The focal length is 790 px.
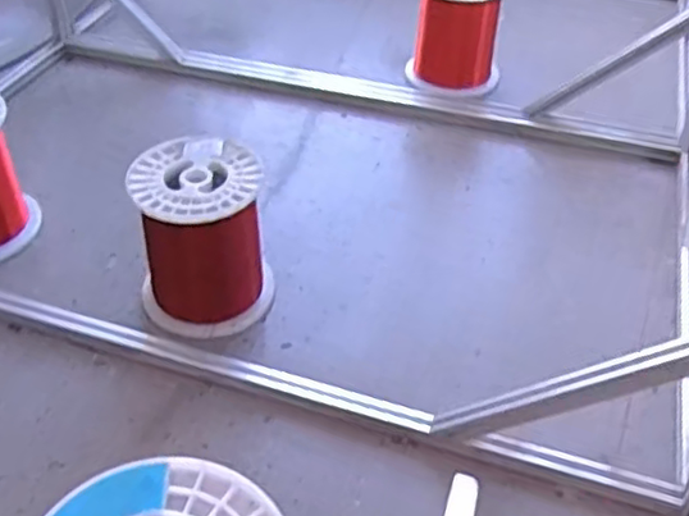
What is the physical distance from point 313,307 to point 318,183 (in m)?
0.32

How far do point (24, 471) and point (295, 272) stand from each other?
510 mm

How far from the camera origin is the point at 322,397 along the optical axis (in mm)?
1085

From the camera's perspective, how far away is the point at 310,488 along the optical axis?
101.4 cm

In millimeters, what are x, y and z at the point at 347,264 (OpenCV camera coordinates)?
(5, 11, 1331)

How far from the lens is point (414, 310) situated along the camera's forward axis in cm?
126.2

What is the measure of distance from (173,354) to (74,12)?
1.08 metres

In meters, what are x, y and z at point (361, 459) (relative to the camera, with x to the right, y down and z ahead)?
(0.022, 0.261, 1.038)

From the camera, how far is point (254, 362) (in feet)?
3.82

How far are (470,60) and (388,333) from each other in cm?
76.9

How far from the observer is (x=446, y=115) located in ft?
5.60

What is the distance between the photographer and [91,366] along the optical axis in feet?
3.71

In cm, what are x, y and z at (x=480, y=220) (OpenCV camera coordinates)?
(24.5, -6.7, 143.0)

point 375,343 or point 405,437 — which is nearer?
point 405,437

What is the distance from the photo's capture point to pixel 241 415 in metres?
1.09

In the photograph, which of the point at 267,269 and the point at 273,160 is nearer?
the point at 267,269

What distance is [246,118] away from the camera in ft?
5.49

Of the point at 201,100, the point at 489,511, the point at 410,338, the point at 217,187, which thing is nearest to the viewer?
the point at 489,511

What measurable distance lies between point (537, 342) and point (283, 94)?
0.85m

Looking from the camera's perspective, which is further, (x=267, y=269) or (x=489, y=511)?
(x=267, y=269)

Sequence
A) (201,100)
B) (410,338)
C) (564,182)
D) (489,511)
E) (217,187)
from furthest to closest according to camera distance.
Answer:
(201,100) → (564,182) → (410,338) → (217,187) → (489,511)

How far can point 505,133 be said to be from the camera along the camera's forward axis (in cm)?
165.3

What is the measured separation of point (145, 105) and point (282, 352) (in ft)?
2.54
